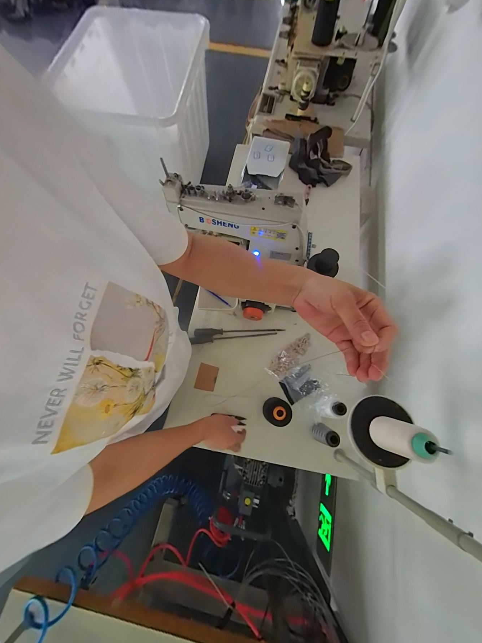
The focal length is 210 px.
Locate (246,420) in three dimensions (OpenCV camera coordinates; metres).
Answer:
(0.015, 0.276, 0.593)

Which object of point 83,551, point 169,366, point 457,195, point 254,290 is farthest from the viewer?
point 457,195

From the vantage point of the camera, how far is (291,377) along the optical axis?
0.609 m

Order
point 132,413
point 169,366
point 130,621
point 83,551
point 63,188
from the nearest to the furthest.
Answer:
point 63,188 < point 132,413 < point 169,366 < point 130,621 < point 83,551

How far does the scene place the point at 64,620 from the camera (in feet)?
1.584

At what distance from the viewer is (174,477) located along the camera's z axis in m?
1.114

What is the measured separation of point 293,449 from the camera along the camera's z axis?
56.5 centimetres

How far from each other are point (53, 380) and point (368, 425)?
1.543 ft

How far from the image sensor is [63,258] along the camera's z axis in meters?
0.168

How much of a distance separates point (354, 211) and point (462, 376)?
2.145 ft

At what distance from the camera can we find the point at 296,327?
675 mm

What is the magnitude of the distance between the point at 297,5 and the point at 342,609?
201.5 cm

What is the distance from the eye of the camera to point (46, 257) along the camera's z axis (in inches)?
6.23

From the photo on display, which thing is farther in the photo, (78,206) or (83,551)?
(83,551)

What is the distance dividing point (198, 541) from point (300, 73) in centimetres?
198.8

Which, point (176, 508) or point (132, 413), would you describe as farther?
point (176, 508)

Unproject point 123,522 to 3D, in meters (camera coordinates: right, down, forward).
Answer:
(-0.423, 0.723, 0.765)

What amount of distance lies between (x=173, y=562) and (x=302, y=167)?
1.706 metres

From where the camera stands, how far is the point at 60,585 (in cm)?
50.4

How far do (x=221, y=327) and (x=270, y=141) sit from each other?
786 mm

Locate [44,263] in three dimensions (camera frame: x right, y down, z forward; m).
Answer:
(-0.144, -0.042, 0.157)

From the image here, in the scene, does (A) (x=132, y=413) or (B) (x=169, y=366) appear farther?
(B) (x=169, y=366)

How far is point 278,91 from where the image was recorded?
102.1cm
